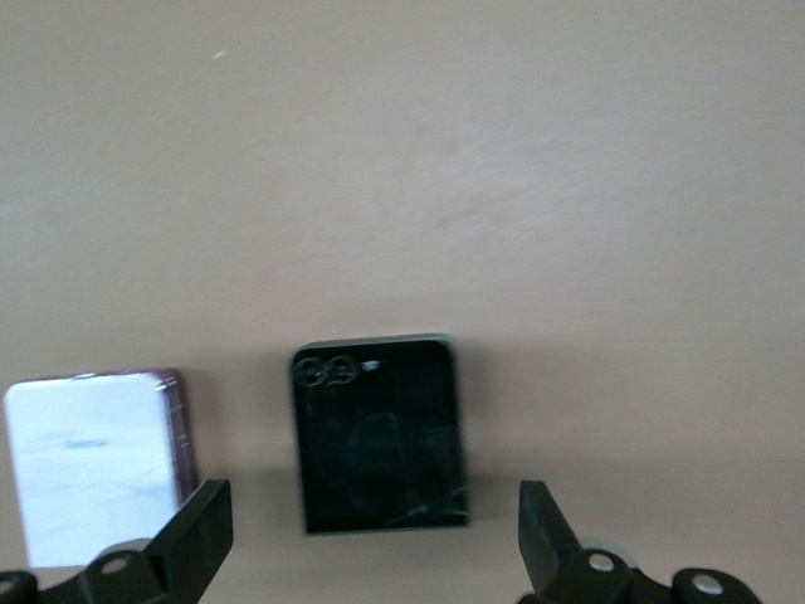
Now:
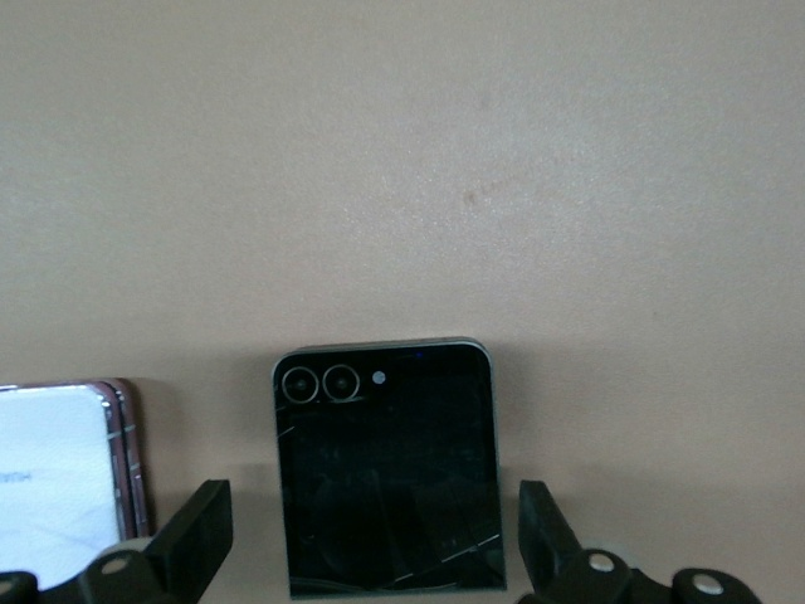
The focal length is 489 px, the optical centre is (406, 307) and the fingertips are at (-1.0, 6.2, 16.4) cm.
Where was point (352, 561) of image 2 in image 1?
[353, 508]
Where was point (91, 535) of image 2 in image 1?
[153, 487]
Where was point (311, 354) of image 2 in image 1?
[317, 348]
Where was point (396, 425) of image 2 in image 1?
[385, 402]
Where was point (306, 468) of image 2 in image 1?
[318, 436]
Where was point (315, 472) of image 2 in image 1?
[325, 439]
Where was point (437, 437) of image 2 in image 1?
[416, 411]
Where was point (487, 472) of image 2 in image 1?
[454, 438]
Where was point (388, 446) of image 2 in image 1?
[379, 418]
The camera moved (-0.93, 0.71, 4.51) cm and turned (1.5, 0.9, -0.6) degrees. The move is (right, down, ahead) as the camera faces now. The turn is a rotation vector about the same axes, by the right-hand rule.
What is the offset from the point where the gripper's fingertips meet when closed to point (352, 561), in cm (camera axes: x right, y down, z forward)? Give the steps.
In image 1: (353, 508)
Lens distortion: small
Corrected for the turn = (353, 508) rotated by (-1.5, -0.9, 0.6) degrees = (342, 523)
Shift in y = 523 − 561 = -38 px
Pixels from centre = 523 − 307 = 216 px
Depth = (focal length × move down − pixels from centre × move ahead) / shift = (489 × 0.71 − 216 × 4.51) / (-38) = (347.19 − 974.16) / (-38) = -626.97 / (-38) = 16.5 cm
Right of the camera = (x − centre x) × depth / focal length = (352 − 406) × 16.5 / 489 = -1.8 cm
Down from the camera = (y − centre y) × depth / focal length = (561 − 307) × 16.5 / 489 = 8.6 cm
From the fingertips = (right, down, depth) − fingertips = (-1.8, 8.6, 16.5) − (-1.0, 6.2, 16.4) = (-0.8, 2.4, 0.1) cm
Between the fingers? no
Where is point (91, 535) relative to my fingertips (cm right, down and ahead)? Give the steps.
In image 1: (153, 487)
Lens distortion: small
Corrected for the turn = (153, 487) rotated by (-1.5, -0.9, 0.6) degrees = (139, 501)
Shift in x = 139 − 91 = 48 px
Pixels from centre = 139 − 406 = -267 px
Depth = (focal length × move right − pixels from centre × move ahead) / shift = (489 × (-0.93) − (-267) × 4.51) / 48 = (-454.77 − (-1204.17)) / 48 = 749.4 / 48 = 15.6 cm
Right of the camera = (x − centre x) × depth / focal length = (91 − 406) × 15.6 / 489 = -10.0 cm
Down from the camera = (y − centre y) × depth / focal length = (535 − 307) × 15.6 / 489 = 7.3 cm
From the fingertips = (right, down, depth) − fingertips = (-10.0, 7.3, 15.6) − (-1.0, 6.2, 16.4) = (-9.0, 1.1, -0.8) cm
Between the fingers? no
